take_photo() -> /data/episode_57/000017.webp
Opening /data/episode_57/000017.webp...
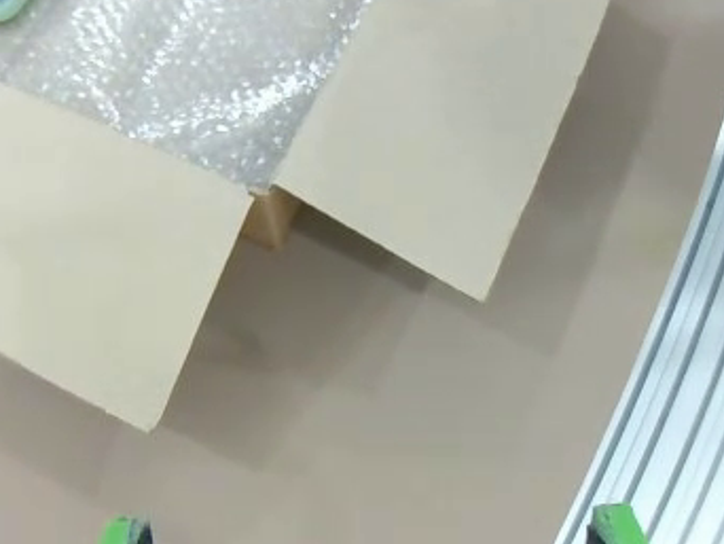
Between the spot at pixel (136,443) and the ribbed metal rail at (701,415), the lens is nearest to the spot at pixel (136,443).
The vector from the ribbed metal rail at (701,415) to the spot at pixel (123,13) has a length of 55.9cm.
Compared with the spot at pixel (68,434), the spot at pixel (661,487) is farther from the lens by 16.6cm.
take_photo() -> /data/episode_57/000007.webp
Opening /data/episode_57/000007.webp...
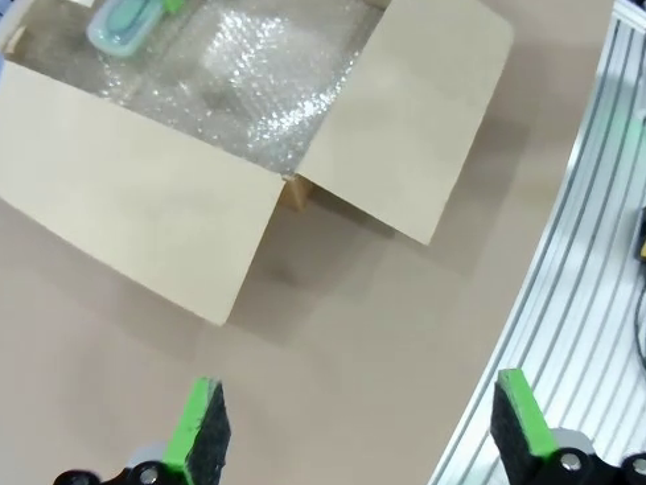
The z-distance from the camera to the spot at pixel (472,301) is 44.0cm.
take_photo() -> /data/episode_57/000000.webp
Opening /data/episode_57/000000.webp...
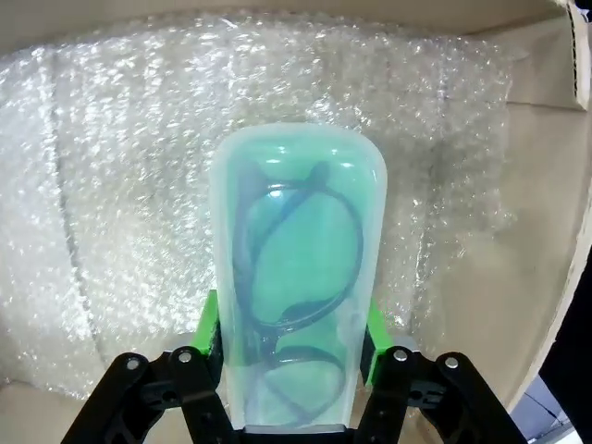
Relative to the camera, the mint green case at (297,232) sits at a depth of 11.2cm.
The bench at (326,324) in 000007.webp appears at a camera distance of 43.9cm.
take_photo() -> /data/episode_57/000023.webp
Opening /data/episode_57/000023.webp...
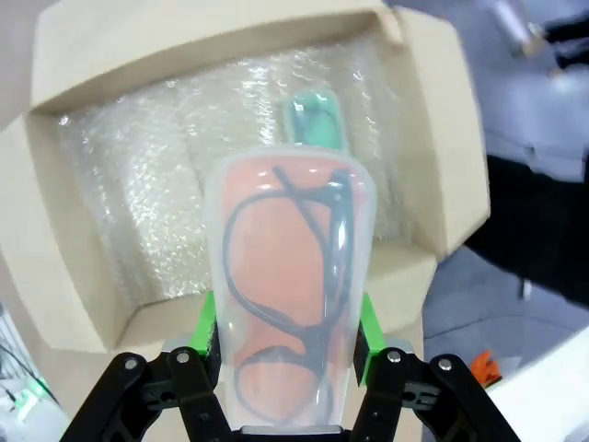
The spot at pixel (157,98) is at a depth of 30.0cm.
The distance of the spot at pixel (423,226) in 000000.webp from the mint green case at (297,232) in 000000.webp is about 10.3cm.
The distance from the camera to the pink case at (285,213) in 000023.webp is 11.5cm.
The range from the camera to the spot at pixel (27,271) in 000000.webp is 18.7cm.
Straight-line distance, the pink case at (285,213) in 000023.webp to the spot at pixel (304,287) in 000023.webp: 2.8cm.
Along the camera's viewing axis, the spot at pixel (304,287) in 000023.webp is 11.9cm out.
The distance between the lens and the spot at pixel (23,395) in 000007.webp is 42.8cm.
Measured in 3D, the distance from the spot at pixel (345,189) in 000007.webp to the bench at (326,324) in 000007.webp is 14.1cm.
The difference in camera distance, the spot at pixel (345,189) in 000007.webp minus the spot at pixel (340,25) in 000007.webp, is -13.3cm.
